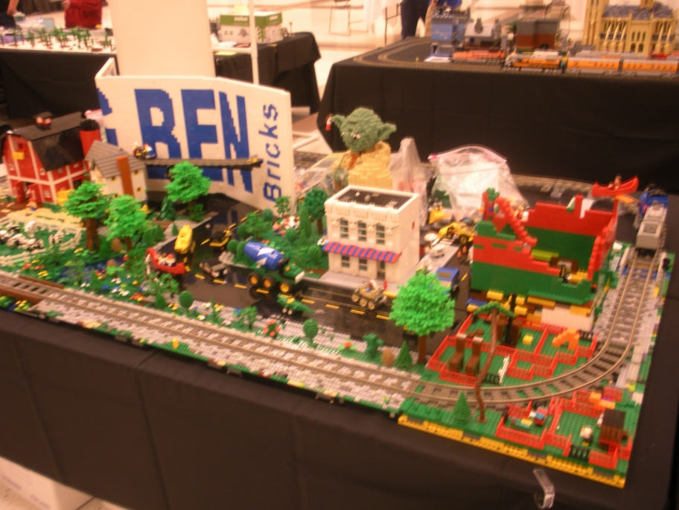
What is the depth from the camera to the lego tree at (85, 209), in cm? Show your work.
Edge pixels: (68, 195), (98, 248)
Physical span across the view ≈ 17.0 cm
Span in pixels = √((98 − 68)² + (248 − 195)²) = 61 px
Focal length ≈ 710 px
Distance = focal length × physical span / span in pixels = 710 × 17.0 / 61 = 197.9 cm
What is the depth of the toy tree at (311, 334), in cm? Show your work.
Edge pixels: (313, 319), (309, 345)
Physical span across the view ≈ 5.6 cm
Span in pixels = √((313 − 309)² + (345 − 319)²) = 26 px
Distance = focal length × physical span / span in pixels = 710 × 5.6 / 26 = 152.9 cm
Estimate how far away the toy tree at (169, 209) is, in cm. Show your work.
Edge pixels: (168, 195), (163, 220)
Physical span across the view ≈ 7.9 cm
Span in pixels = √((168 − 163)² + (220 − 195)²) = 25 px
Distance = focal length × physical span / span in pixels = 710 × 7.9 / 25 = 224.4 cm
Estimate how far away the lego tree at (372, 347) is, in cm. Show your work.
Edge pixels: (372, 332), (372, 358)
Physical span across the view ≈ 5.2 cm
Span in pixels = 358 − 332 = 26 px
Distance = focal length × physical span / span in pixels = 710 × 5.2 / 26 = 142.0 cm
